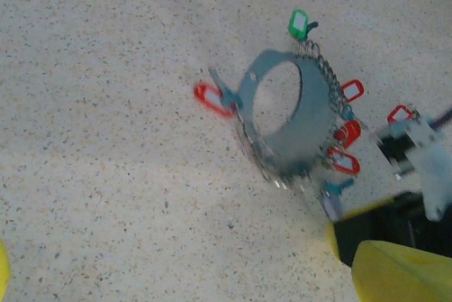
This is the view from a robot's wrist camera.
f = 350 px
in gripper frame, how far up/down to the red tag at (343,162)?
In gripper coordinates, the vertical correction needed to align with the red tag at (343,162) is 0.141 m down.
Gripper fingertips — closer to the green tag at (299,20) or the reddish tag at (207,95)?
Out of the green tag at (299,20) and the reddish tag at (207,95), the TCP is closer to the reddish tag.
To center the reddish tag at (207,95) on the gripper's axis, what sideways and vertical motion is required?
Aligning the claw with the reddish tag at (207,95) in the end effector's frame takes 0.027 m to the right and 0.058 m down.
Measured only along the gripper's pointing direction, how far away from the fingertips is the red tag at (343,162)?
To be level with the red tag at (343,162), the gripper must still advance 0.270 m.
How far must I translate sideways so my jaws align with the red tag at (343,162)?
In the left-right direction, the red tag at (343,162) is displaced from the claw by 0.185 m to the right.
